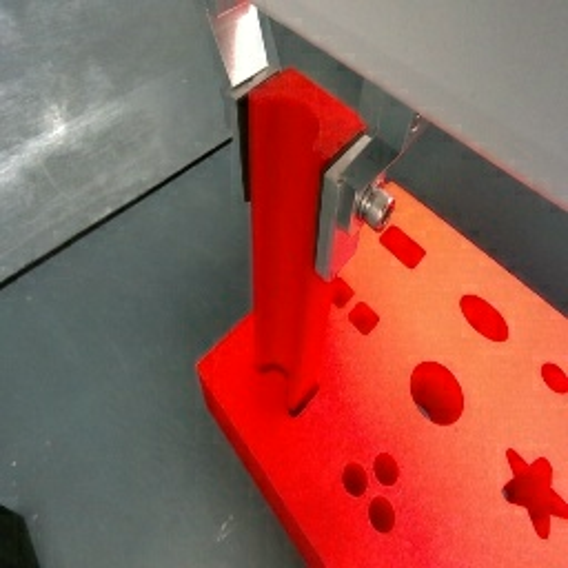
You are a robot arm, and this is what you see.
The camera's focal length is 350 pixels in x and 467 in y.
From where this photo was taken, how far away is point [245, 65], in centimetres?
Estimated at 13.9 centimetres.

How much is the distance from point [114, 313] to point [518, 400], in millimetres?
Looks like 328 millimetres.

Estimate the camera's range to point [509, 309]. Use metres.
It's 0.268 metres away.

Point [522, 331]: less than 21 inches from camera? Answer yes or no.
Yes

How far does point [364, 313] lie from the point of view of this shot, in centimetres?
27.0 centimetres from the camera.

